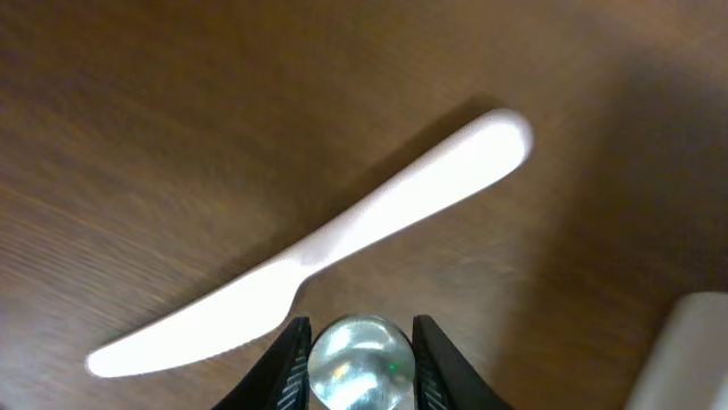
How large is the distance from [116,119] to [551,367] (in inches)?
7.39

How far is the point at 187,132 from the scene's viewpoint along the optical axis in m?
0.131

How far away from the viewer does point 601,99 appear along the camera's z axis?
0.137 metres

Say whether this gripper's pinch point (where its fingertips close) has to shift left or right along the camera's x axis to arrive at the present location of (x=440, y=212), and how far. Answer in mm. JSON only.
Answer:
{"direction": "right", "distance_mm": 29}

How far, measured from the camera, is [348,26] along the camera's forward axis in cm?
13.1

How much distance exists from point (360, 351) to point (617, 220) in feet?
0.373

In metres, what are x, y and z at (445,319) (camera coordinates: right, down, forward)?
(0.030, 0.043, 0.141)

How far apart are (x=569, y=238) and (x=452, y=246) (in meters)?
0.045

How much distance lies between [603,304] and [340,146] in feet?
0.389

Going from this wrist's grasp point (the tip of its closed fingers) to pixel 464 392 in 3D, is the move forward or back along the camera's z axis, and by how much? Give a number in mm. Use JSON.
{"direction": "back", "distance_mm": 37}

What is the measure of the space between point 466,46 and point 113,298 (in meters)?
0.159

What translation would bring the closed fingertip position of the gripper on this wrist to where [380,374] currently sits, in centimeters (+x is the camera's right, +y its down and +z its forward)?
(0.4, 0.7, -0.5)

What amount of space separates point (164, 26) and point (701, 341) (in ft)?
0.729

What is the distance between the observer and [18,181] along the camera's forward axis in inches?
5.13

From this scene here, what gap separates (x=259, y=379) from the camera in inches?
2.49

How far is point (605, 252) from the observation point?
141 millimetres

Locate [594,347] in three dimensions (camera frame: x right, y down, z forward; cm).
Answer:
(9.0, 5.6, 14.4)

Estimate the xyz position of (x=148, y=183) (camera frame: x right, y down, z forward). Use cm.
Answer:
(-7.9, -0.8, 13.2)

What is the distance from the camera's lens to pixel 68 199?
13.1 cm

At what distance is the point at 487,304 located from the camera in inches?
5.55

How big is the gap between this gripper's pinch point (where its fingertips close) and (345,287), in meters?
0.044

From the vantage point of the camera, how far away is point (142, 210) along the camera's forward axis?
0.133 meters
